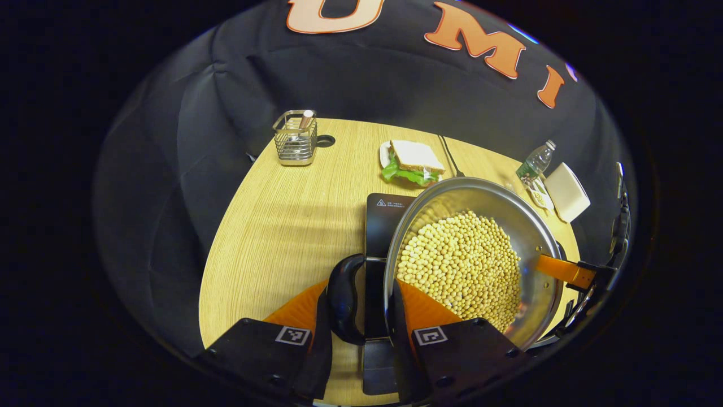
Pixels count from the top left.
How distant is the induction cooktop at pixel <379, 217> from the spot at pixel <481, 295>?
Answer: 169 millimeters
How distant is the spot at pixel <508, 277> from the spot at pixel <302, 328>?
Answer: 241 millimeters
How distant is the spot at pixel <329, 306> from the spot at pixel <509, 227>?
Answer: 263 millimeters
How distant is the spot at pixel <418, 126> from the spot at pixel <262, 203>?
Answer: 537 millimeters
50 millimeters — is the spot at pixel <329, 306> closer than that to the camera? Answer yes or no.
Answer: no
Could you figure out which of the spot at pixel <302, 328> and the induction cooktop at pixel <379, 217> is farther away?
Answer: the induction cooktop at pixel <379, 217>
